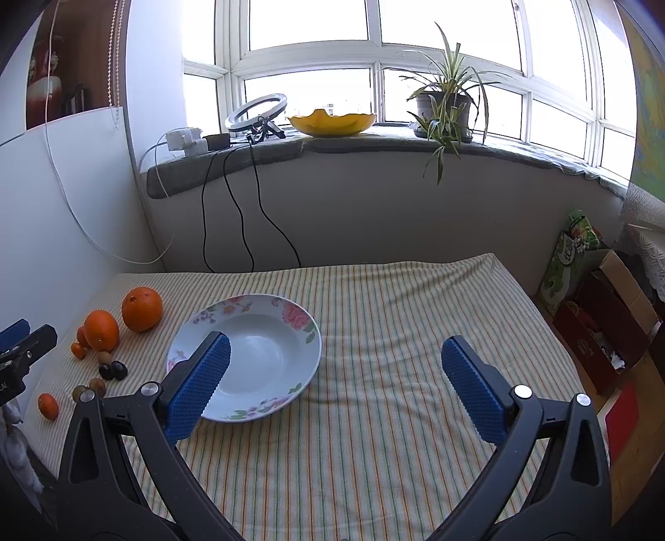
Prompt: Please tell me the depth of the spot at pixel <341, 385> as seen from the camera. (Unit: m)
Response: about 0.237 meters

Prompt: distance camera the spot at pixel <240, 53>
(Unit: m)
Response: about 0.856 meters

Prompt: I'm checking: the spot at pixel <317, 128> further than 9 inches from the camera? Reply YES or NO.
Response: YES

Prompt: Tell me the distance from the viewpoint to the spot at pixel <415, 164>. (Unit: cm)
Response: about 47.2 centimeters

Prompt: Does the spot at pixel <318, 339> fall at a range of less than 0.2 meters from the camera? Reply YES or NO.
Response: NO

